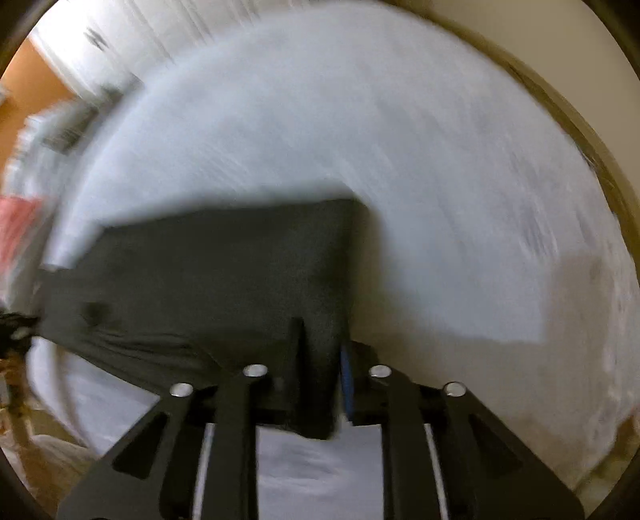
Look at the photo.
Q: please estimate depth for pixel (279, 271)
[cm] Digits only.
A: 16.1
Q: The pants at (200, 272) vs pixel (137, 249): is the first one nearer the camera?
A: yes
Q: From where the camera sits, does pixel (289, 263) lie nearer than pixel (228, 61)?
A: yes
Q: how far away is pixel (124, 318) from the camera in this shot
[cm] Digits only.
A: 18.0
